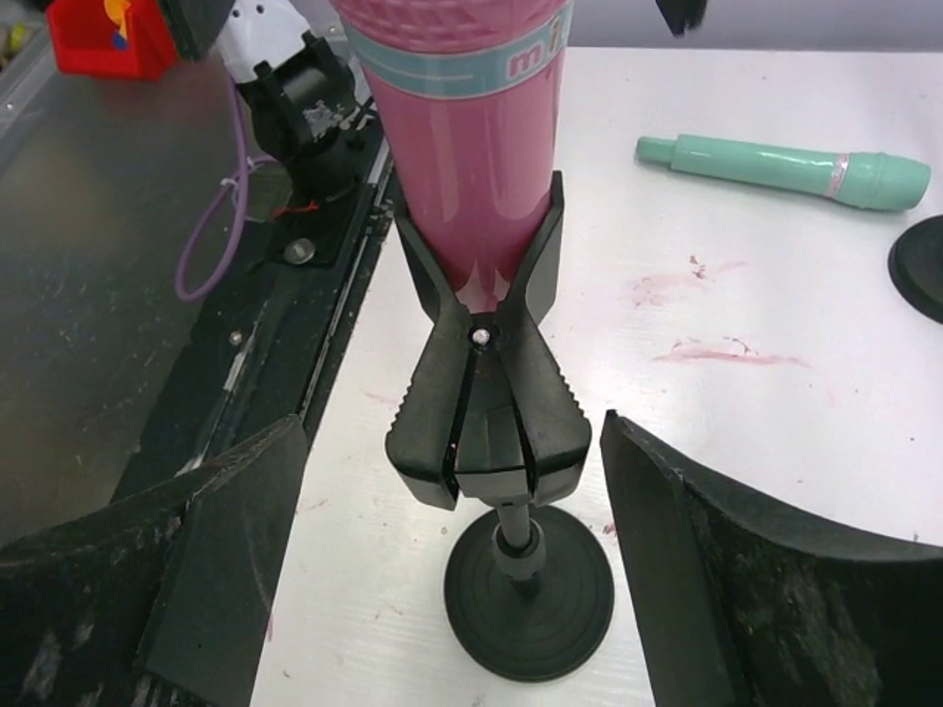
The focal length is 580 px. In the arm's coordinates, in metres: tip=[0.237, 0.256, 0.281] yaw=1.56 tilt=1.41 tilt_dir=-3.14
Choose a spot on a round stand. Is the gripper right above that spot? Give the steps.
Round stand: at (532, 632)
Where the gripper would land: (451, 433)
Gap right in the picture ≈ 0.017 m
Gap up in the picture ≈ -0.024 m
Picture right, in the arm's axes = (cos(yaw), sin(yaw)) = (cos(1.56), sin(1.56)) = (0.011, 1.000)
Picture up, in the arm's axes = (-sin(yaw), cos(yaw)) = (-1.000, 0.011)
Move = gap right × picture right + gap up × picture up = 0.017 × (0.011, 1.000) + (-0.024) × (-1.000, 0.011) = (0.024, 0.017) m
Goal = tip + move = (0.237, 0.256) + (0.024, 0.017) = (0.261, 0.273) m
Distance to move = √(0.024² + 0.017²) = 0.029 m
Lined up (within 0.02 m)? 0.029 ≥ 0.02, so no
